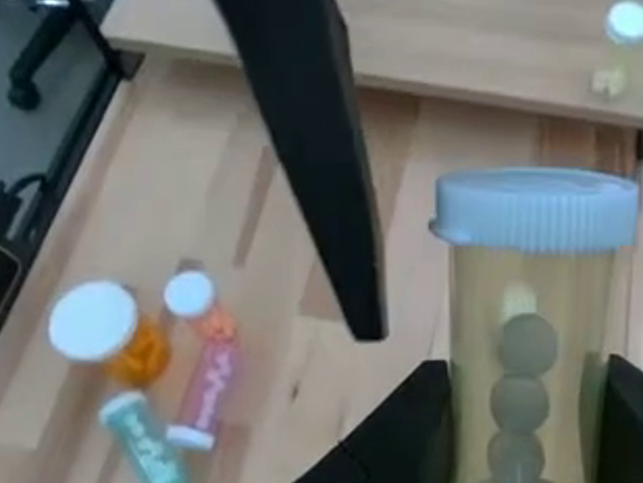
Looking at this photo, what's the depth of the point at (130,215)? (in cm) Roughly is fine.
~50 centimetres.
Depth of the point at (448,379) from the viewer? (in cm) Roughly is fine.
~10 centimetres.
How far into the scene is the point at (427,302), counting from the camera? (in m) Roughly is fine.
~0.43 metres.
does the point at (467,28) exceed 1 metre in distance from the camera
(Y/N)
N.
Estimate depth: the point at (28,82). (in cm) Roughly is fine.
~167 centimetres.
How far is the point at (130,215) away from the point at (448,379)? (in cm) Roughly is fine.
~43 centimetres.
